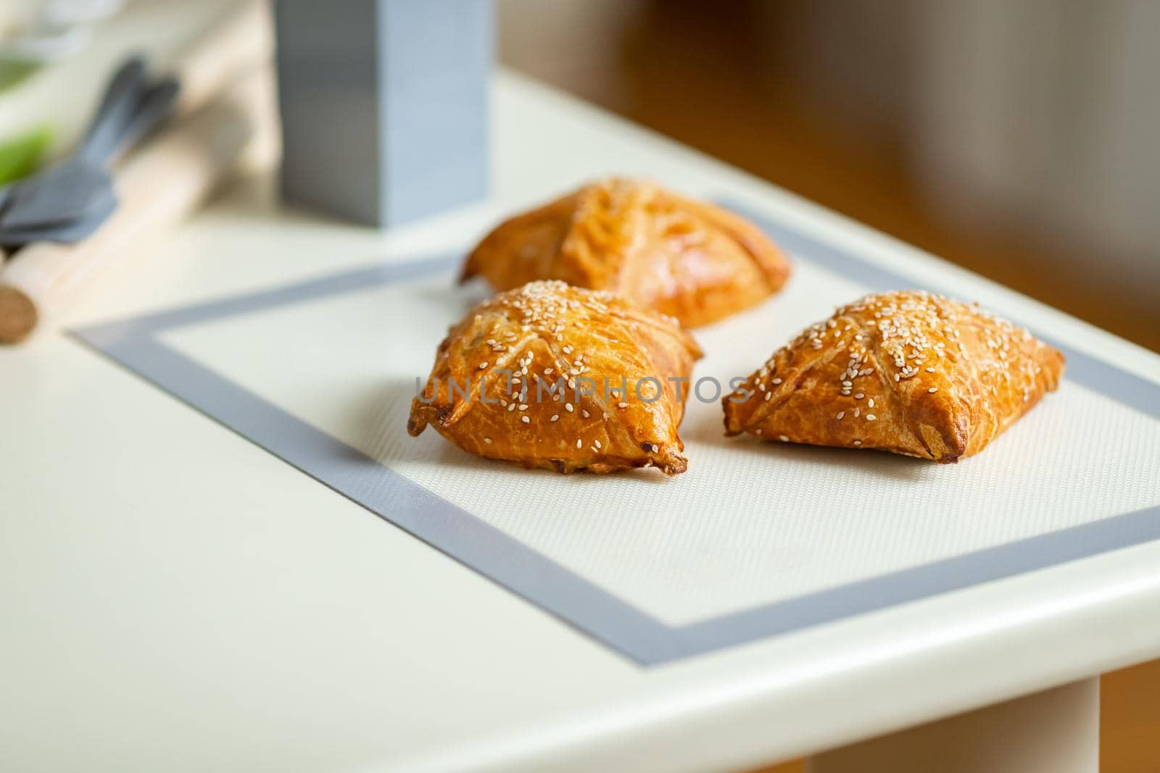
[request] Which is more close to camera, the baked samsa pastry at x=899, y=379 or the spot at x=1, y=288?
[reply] The baked samsa pastry at x=899, y=379.
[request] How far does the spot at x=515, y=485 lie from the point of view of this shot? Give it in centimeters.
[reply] 81.9 cm.
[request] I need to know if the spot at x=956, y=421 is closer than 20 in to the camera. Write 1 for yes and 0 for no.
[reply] 0
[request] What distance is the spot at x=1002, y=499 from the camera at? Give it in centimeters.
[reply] 80.5 cm.
